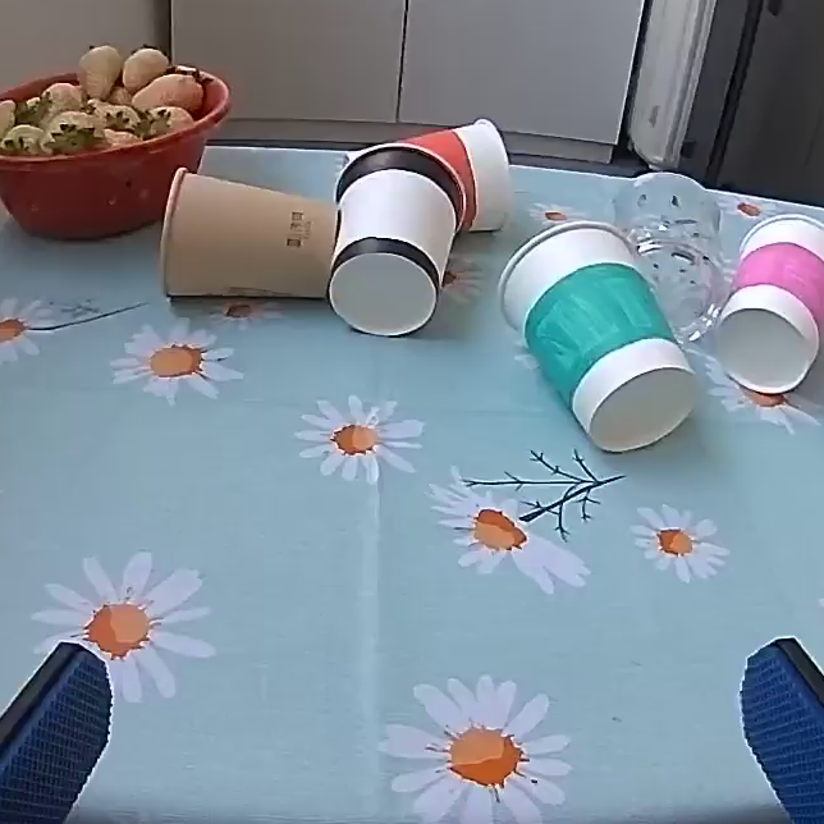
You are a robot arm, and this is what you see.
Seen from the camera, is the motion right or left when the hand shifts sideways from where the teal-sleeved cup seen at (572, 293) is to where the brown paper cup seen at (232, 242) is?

left

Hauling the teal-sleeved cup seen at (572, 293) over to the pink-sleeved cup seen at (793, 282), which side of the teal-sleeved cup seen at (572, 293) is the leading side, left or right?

right

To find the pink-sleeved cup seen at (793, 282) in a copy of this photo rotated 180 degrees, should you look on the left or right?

left

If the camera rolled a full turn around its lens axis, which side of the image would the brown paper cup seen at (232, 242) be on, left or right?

left

